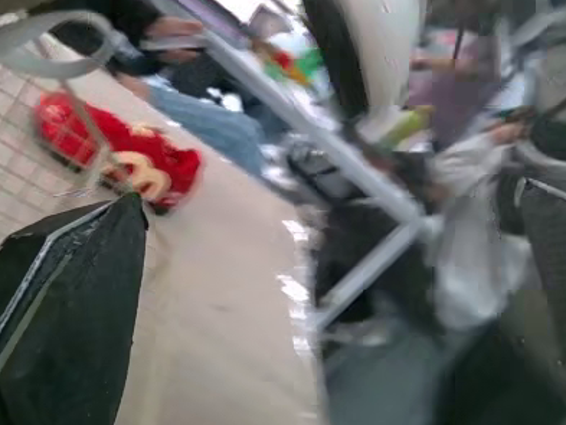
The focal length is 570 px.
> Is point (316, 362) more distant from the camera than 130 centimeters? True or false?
False
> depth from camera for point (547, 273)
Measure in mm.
Approx. 97 millimeters
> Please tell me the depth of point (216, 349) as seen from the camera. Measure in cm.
Approx. 46.7 centimeters
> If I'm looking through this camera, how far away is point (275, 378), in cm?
Approx. 48.8 centimeters
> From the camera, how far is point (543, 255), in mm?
Approx. 98 millimeters
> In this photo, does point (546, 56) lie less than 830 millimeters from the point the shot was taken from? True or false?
True
